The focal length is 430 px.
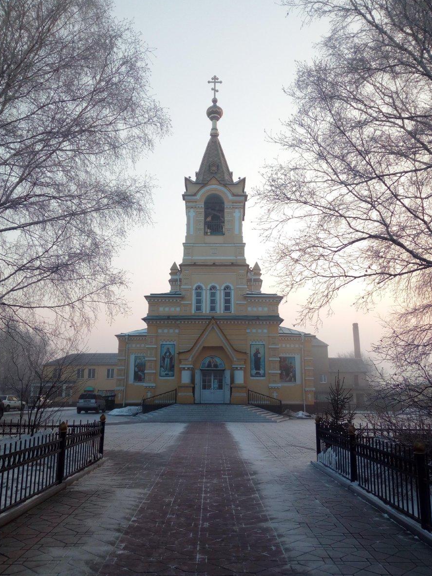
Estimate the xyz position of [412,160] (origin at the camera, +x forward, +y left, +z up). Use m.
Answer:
(7.78, -3.58, 2.32)

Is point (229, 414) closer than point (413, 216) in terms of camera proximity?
No

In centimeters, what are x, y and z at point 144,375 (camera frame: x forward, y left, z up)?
(2948, 491, -603)

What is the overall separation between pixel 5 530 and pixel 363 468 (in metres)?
6.11

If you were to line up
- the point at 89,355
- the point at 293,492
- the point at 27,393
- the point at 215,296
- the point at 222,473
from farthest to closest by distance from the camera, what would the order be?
the point at 89,355
the point at 215,296
the point at 27,393
the point at 222,473
the point at 293,492

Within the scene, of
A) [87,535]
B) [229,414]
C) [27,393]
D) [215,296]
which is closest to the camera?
[87,535]

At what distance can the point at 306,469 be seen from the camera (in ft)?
33.4

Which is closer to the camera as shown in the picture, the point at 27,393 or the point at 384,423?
the point at 384,423

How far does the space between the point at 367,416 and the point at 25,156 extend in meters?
8.59

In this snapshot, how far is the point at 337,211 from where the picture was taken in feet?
26.7

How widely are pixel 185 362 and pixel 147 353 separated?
2.98 meters

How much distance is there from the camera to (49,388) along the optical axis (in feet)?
36.6

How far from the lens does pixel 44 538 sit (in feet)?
17.6

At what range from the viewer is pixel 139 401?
30.0 metres

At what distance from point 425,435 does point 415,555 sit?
318 cm

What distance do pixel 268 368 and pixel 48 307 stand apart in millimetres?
23040

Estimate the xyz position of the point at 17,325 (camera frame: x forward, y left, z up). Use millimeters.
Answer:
(8094, 3767, -706)

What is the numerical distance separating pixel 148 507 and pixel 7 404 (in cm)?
3748

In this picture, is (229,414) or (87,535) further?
(229,414)

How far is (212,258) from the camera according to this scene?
1247 inches

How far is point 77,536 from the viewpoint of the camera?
17.8 ft

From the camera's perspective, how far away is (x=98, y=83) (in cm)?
832

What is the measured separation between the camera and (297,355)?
1266 inches
